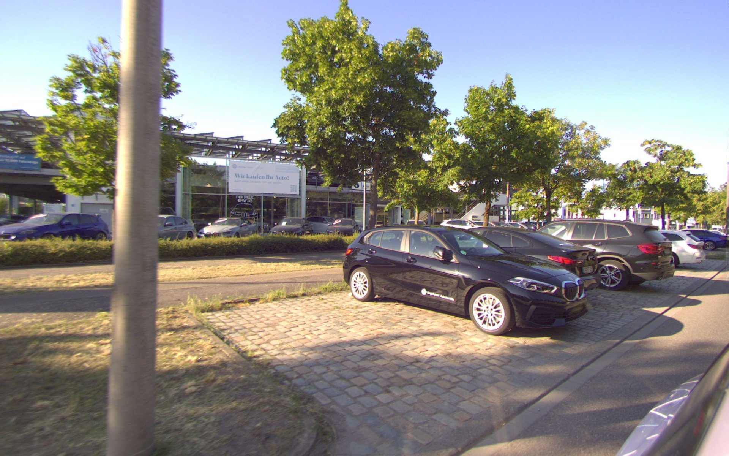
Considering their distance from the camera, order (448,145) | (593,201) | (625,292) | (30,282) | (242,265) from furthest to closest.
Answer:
1. (593,201)
2. (448,145)
3. (242,265)
4. (625,292)
5. (30,282)

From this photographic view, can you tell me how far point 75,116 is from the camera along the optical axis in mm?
10759

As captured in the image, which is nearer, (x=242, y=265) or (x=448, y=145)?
(x=242, y=265)

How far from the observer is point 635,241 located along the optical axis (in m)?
8.64

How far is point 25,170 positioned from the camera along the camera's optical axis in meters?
26.8

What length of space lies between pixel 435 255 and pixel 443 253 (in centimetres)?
22

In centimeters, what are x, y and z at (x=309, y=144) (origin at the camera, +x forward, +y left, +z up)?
(1208, 160, 242)

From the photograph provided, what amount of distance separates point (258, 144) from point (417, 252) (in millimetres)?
31466

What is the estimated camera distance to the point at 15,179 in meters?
27.5

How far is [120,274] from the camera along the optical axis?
28.7ft

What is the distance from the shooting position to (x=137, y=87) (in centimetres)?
208

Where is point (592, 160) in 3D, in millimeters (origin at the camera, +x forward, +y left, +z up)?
(22424, -13887, 3605)

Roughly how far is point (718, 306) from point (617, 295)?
5.20 ft

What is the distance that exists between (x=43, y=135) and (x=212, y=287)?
6.83 meters

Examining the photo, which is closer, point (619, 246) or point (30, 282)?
point (30, 282)

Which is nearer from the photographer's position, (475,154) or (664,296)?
(664,296)

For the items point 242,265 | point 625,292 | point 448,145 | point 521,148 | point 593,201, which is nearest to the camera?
point 625,292

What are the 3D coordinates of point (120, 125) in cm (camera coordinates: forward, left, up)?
(1145, 728, 288)

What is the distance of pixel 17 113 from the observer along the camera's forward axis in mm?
26523

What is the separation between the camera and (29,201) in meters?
55.3

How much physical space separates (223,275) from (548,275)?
7.01 m

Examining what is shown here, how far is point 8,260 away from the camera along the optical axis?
9.60m

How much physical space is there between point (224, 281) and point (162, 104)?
6731mm
